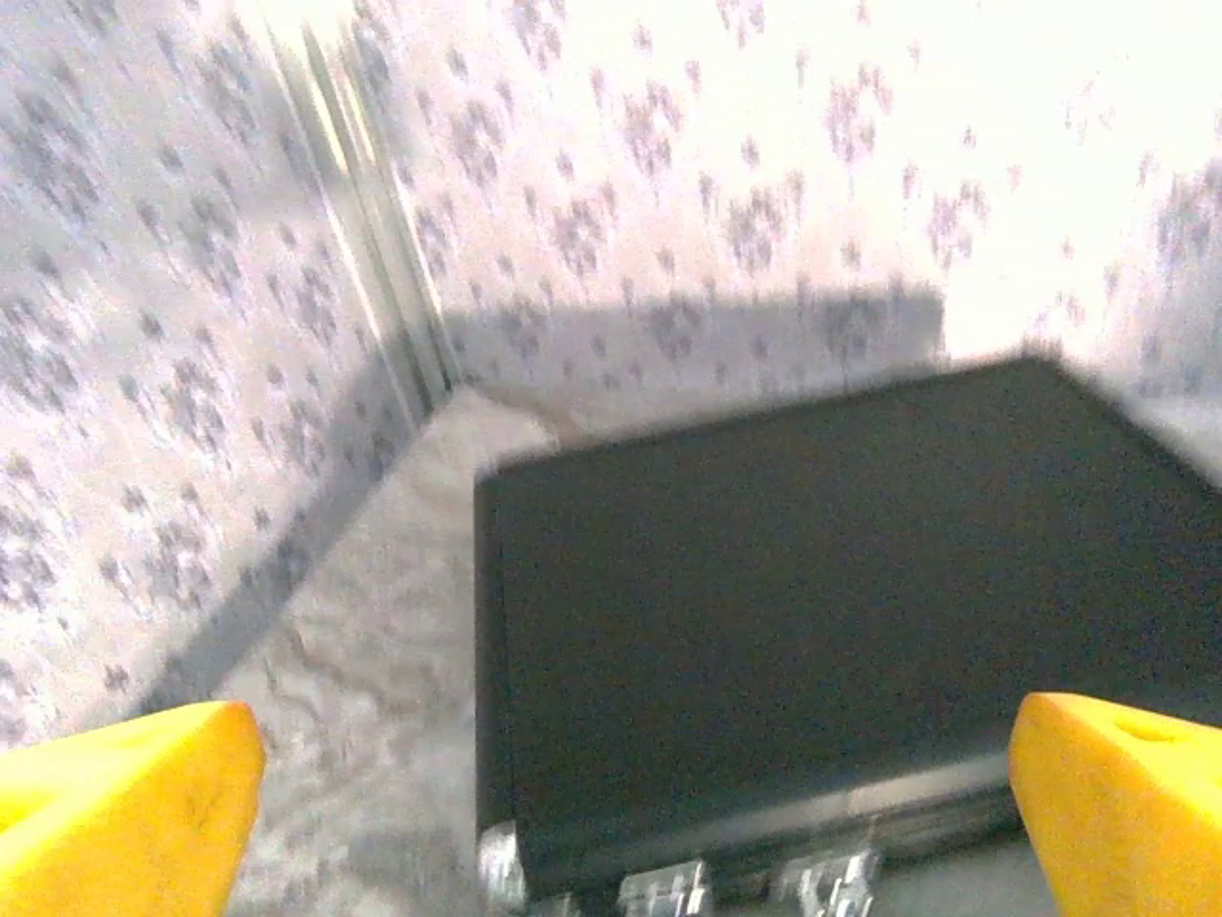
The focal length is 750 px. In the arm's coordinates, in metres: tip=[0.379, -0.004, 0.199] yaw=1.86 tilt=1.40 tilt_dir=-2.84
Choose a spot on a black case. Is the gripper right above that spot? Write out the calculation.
Black case: pixel (766, 629)
Going straight down, the gripper lands: below the picture
Offset right in the picture ≈ 0.033 m
Offset up in the picture ≈ 0.123 m
Picture right, in the arm's axes = (cos(yaw), sin(yaw)) = (cos(1.86), sin(1.86)) = (-0.285, 0.958)
Picture up, in the arm's axes = (-sin(yaw), cos(yaw)) = (-0.958, -0.285)
Move = offset right · picture right + offset up · picture up = 0.033 · (-0.285, 0.958) + 0.123 · (-0.958, -0.285) = (-0.127, -0.003) m
New position = tip + move = (0.379, -0.004) + (-0.127, -0.003) = (0.252, -0.007) m
Length of the move = √((-0.127)² + (-0.003)²) = 0.127 m
Lined up (within 0.02 m)? 0.127 ≥ 0.02, so no
